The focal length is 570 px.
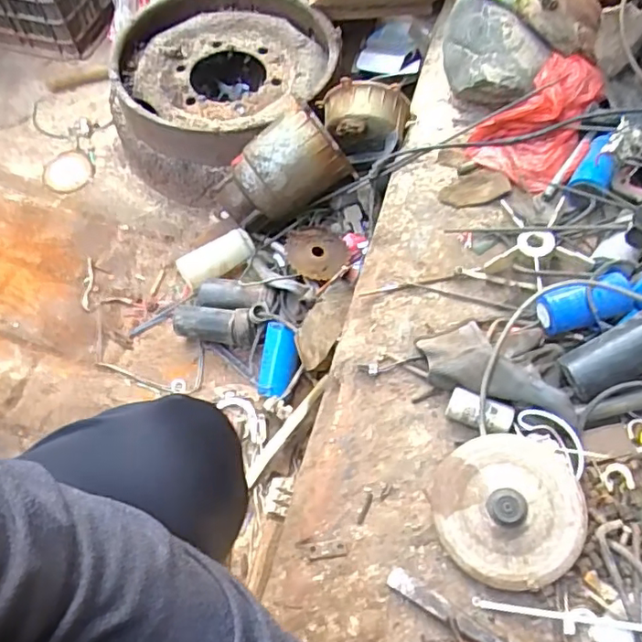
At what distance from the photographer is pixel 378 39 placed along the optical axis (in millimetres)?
1161

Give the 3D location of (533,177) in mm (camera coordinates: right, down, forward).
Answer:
(294, -198, 798)

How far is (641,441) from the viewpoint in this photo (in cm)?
63.9

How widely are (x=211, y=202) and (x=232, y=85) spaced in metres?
0.32

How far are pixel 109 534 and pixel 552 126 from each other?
0.79 metres

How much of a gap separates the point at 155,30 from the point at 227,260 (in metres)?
0.53

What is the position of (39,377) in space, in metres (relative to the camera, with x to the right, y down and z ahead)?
(-0.437, 0.087, 0.890)

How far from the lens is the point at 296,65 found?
3.471 ft

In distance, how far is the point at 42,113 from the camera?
123.1 centimetres

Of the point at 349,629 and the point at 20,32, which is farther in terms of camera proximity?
the point at 20,32

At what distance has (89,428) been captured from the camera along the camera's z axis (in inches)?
14.22

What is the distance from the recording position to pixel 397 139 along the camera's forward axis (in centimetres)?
88.1

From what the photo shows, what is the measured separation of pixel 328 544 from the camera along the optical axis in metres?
0.61

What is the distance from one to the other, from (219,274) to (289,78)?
402mm

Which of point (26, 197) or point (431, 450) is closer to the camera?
point (431, 450)

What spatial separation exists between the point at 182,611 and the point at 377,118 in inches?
29.92

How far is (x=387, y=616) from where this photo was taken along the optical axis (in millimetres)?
563

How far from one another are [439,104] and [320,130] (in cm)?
22.6

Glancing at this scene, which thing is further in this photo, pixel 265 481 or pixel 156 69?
pixel 156 69

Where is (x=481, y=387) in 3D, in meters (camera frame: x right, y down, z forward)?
(0.174, 0.072, 0.624)

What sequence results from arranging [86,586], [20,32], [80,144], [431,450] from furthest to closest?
[20,32] → [80,144] → [431,450] → [86,586]

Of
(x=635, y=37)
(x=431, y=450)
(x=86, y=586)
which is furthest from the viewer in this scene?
(x=635, y=37)

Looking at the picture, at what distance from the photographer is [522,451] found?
0.60m
